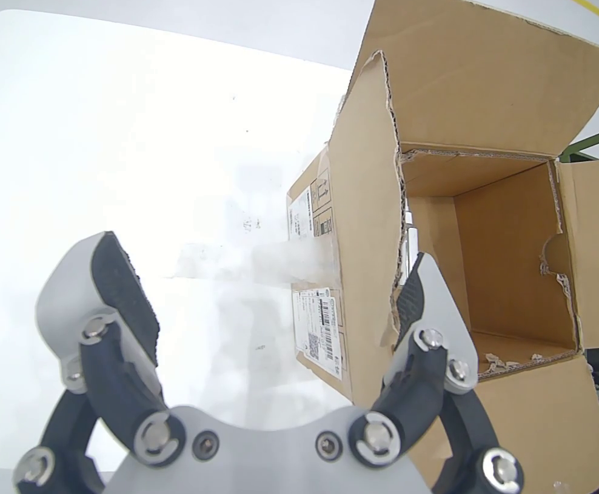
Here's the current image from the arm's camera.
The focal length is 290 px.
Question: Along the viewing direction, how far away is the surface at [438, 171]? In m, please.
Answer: about 0.375 meters

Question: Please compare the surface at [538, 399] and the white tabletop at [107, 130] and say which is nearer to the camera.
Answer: the surface at [538, 399]

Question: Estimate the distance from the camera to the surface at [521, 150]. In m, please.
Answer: about 0.341 meters

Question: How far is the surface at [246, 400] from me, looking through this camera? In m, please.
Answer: about 0.370 meters

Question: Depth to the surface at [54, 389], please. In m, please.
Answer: about 0.299 meters

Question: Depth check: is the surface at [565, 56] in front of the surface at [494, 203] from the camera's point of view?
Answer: yep

